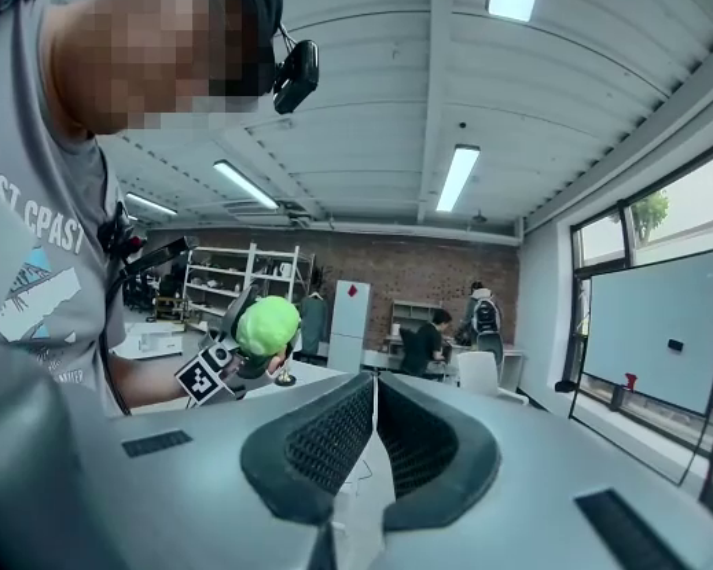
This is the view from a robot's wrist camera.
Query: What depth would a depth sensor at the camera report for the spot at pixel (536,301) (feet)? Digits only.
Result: 8.2
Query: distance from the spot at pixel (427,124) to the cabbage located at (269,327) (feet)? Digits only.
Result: 5.8
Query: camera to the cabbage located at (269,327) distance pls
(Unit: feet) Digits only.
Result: 0.9
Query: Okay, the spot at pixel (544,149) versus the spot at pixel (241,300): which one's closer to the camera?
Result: spot at pixel (241,300)
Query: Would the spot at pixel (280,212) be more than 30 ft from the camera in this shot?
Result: no
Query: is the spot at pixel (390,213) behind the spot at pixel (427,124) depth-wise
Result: yes
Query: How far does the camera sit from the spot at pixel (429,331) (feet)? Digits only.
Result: 8.0
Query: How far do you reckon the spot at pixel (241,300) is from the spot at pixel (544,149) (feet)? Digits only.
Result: 8.3
